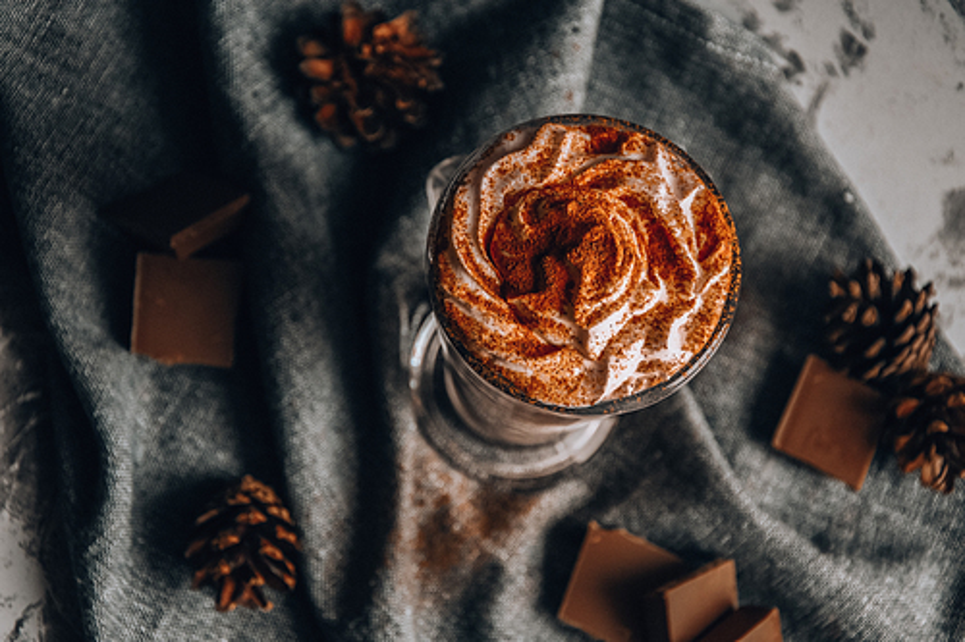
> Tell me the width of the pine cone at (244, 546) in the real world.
3.9 centimetres
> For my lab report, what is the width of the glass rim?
7.7 centimetres
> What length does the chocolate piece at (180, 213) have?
4.2 centimetres
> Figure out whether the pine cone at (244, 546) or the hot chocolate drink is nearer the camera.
the hot chocolate drink
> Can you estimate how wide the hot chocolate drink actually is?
7.1 centimetres
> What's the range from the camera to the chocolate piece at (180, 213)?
26.5 centimetres
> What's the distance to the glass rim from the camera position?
21.7 centimetres
